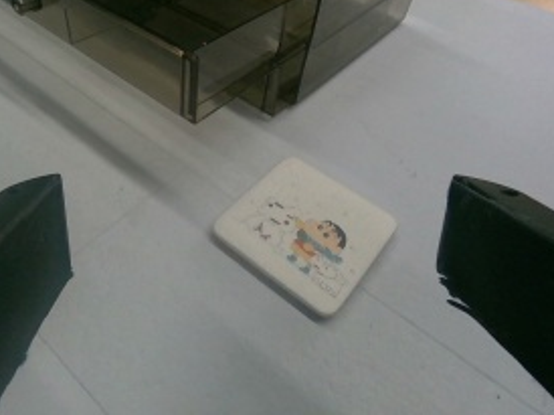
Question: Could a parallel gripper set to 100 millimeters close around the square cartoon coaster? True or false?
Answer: True.

